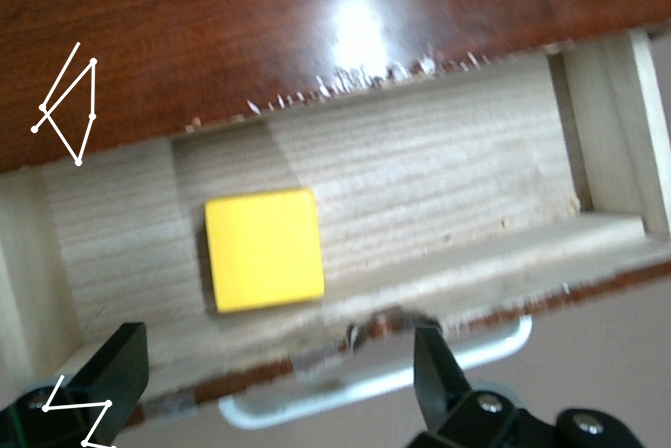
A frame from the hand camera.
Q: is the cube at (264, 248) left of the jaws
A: yes
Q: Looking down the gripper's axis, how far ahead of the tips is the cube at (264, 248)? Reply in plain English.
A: Ignoring sideways offset, the cube at (264, 248) is ahead of the fingertips along the gripper's axis by 4.1 cm.
